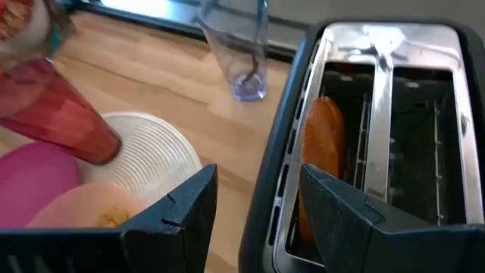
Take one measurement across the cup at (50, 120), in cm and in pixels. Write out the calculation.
Physical size ≈ 7.3 cm
Edges: (32, 138), (79, 94)
Apparent size = √((79 - 32)² + (138 - 94)²) = 64 px
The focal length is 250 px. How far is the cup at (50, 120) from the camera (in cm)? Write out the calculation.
Depth = focal length × physical size / apparent size = 250 × 7.3 / 64 = 28.5 cm
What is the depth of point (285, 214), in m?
0.13
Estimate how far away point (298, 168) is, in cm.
13.7
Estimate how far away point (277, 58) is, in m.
0.41
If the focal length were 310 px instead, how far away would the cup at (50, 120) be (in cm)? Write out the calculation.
Depth = focal length × physical size / apparent size = 310 × 7.3 / 64 = 35.4 cm
